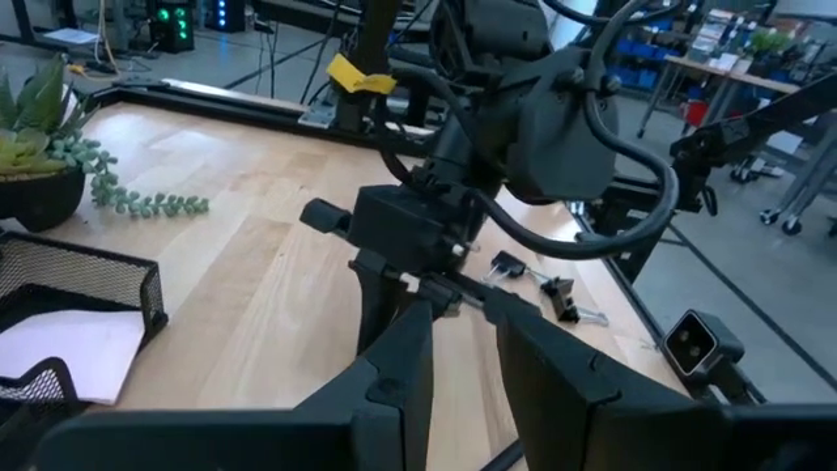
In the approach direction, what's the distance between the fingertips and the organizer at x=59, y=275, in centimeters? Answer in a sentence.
Projected onto the approach axis, the distance from the fingertips to the organizer at x=59, y=275 comes to 17.2 centimetres.

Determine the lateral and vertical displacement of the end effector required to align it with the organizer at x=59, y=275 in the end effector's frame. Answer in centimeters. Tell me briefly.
You'd move 26.7 centimetres left and 6.9 centimetres down.

